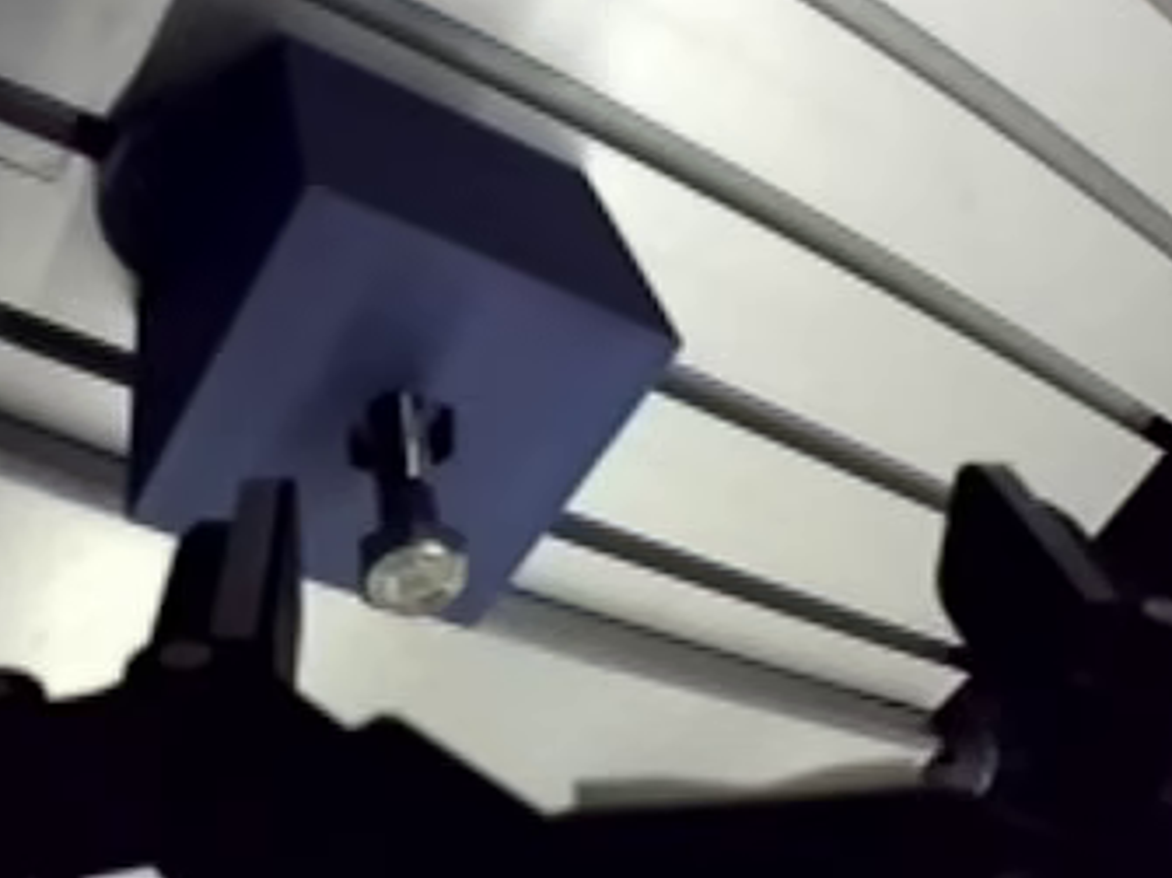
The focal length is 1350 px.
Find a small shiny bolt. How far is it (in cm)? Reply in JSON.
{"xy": [411, 582], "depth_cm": 21.2}
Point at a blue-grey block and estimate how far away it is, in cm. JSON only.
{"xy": [372, 253], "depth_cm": 21.6}
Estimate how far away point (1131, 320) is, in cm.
33.8
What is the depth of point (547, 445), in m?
0.242
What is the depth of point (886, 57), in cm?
28.5
